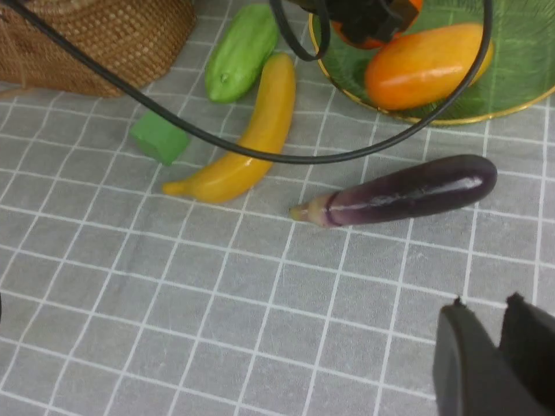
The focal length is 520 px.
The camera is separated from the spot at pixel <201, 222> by 0.473 metres.
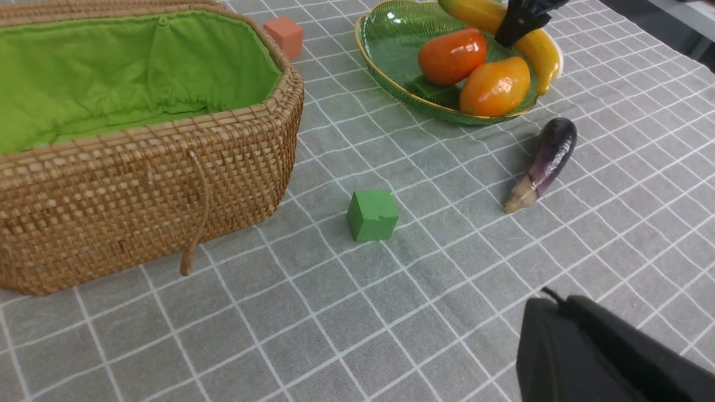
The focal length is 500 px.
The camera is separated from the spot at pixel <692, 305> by 0.525 metres.
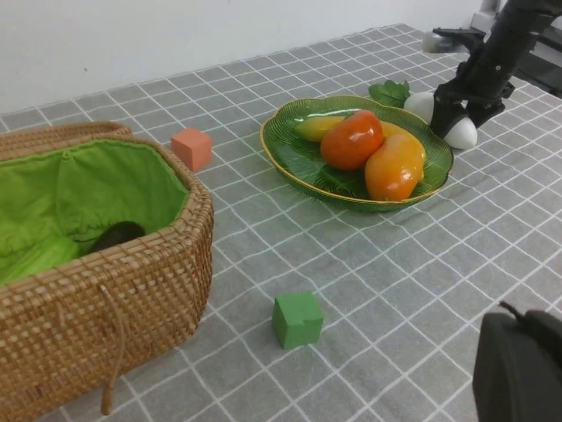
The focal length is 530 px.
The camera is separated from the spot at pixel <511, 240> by 0.654 metres.
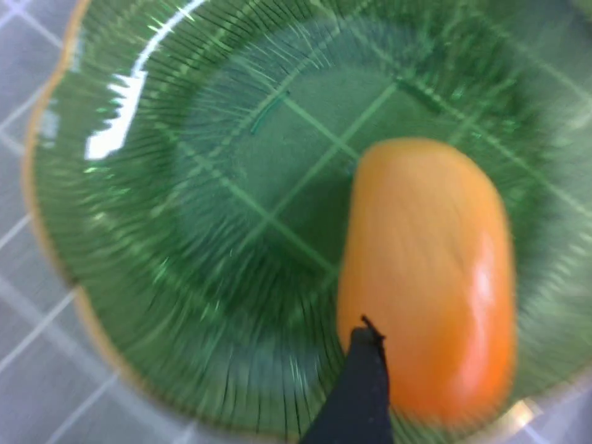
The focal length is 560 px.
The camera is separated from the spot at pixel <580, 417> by 0.228 metres.
